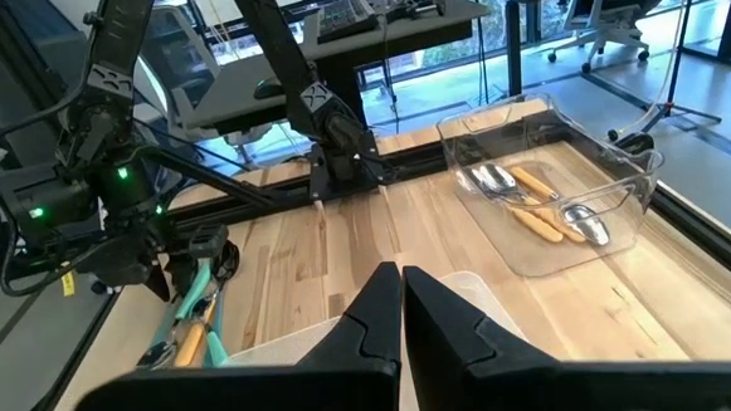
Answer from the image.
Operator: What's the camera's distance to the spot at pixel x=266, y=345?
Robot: 453 mm
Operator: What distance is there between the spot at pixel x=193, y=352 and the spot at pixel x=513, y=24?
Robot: 2498 mm
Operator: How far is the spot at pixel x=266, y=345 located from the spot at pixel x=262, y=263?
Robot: 151 mm
